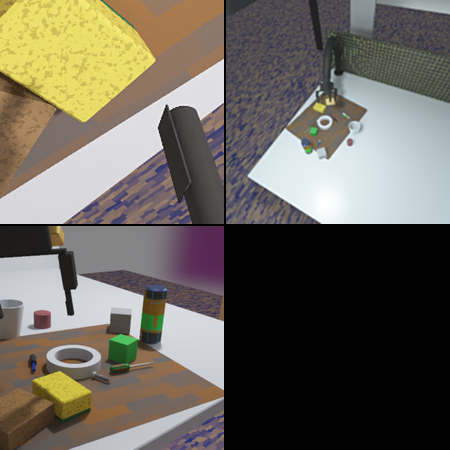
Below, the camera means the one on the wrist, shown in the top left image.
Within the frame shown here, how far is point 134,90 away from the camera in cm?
33.2

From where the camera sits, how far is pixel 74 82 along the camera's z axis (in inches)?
10.33

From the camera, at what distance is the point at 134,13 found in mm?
291

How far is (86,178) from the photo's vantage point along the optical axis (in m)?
0.38
